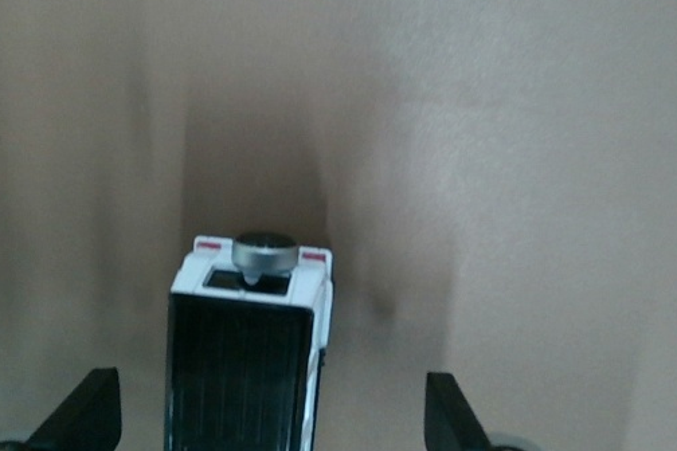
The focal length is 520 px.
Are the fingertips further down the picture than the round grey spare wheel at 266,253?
yes

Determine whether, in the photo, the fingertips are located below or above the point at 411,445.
above

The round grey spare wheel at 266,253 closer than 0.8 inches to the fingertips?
no

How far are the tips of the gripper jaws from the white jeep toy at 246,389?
roughly 0.013 metres

